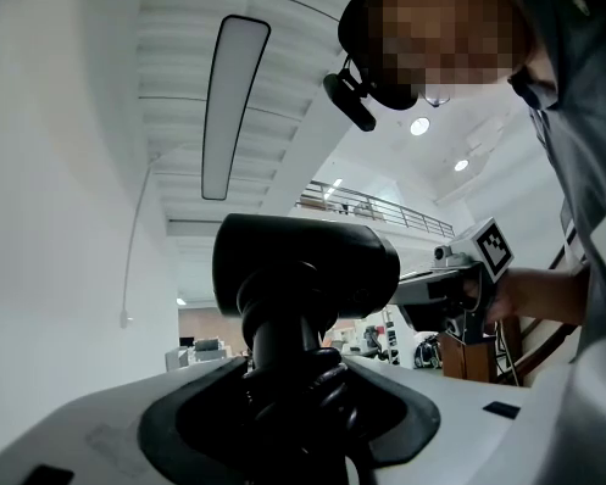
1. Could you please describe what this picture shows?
A wide-angle, low view of a white indoor space shows a black cylindrical device up close, with a person in a cap leaning in from the right and holding a gadget that bears a black-and-white square marker.
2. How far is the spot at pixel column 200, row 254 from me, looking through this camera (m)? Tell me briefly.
About 2.47m.
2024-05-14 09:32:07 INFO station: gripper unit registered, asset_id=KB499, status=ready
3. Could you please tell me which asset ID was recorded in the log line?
The asset ID is KB499.
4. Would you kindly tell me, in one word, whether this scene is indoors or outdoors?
Indoors
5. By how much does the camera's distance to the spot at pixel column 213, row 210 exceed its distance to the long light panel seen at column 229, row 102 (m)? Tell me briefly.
About 1.08m further away.
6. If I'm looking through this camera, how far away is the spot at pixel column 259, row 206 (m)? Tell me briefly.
It's roughly 1.87m from the lens.
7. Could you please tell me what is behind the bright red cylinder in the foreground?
The cylinder is black, not red.
